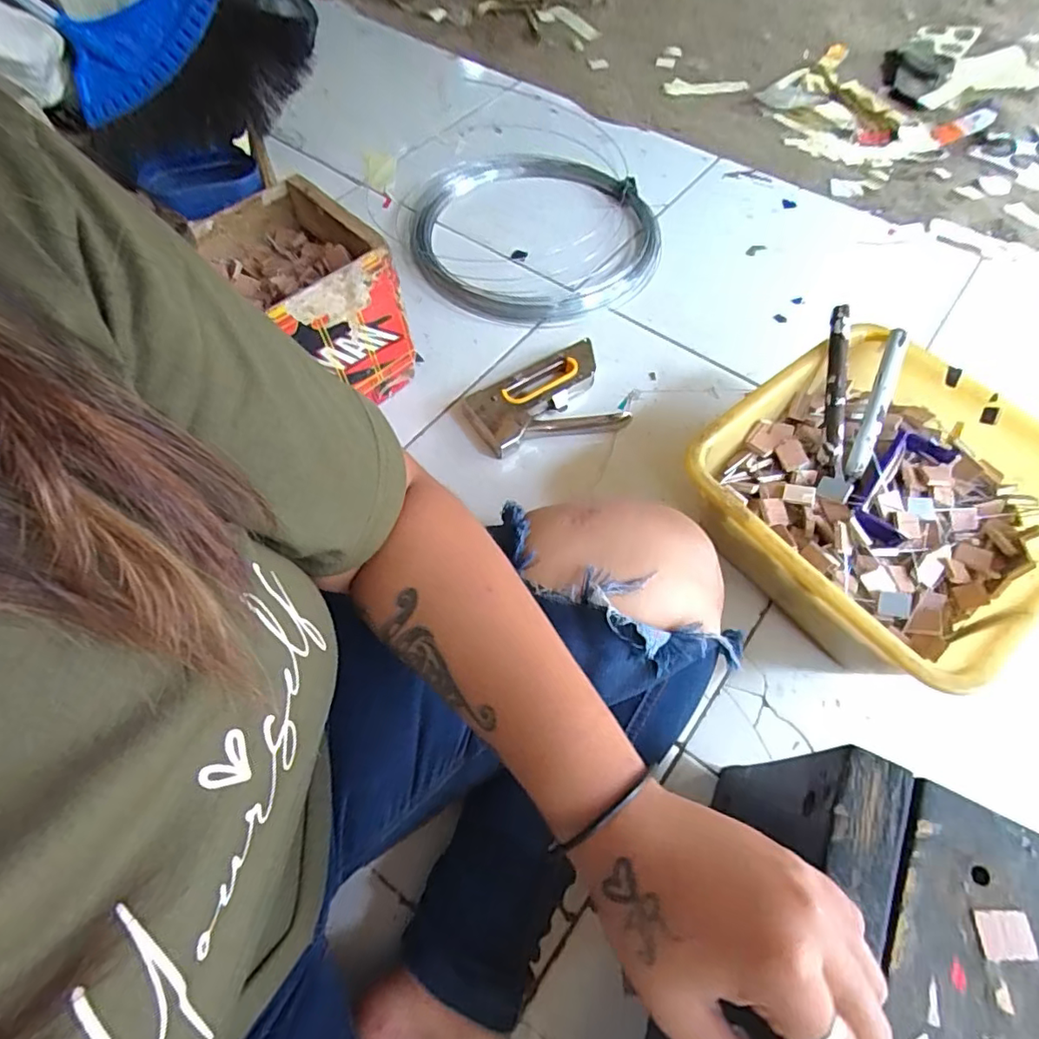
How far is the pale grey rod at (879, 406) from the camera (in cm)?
52.1
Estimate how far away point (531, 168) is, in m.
0.769
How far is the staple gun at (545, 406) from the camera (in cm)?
65.1
